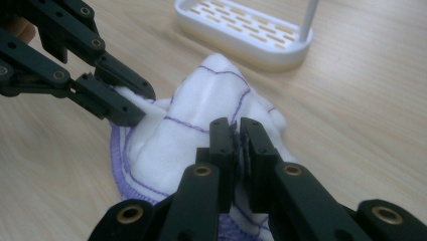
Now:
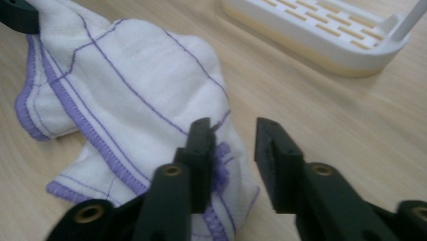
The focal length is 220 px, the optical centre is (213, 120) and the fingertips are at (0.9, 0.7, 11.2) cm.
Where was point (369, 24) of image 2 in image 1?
[288, 31]
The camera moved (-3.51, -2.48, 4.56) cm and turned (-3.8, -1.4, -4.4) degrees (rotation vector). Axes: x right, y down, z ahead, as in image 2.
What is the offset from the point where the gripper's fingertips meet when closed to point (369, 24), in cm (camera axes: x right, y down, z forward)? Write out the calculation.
Match in image 1: (288, 31)
Lens distortion: small
Corrected for the turn = (288, 31) rotated by (3.8, 1.4, 4.4) degrees = (304, 19)
Disparity in x = 304 - 369 = -65 px
Pixels from centre = 304 - 213 = 91 px
Depth = (focal length · move right - pixels from centre · move ahead) / disparity = (220 · (-3.51) - 91 · 4.56) / (-65) = (-772.2 - 414.96) / (-65) = -1187.16 / (-65) = 18.3 cm
Right of the camera ≈ 13.1 cm
Down from the camera ≈ -8.1 cm
From the fingertips = (right, down, depth) - fingertips = (13.1, -8.1, 18.3) - (0.9, 0.7, 11.2) = (12.2, -8.8, 7.1) cm
Between the fingers? no
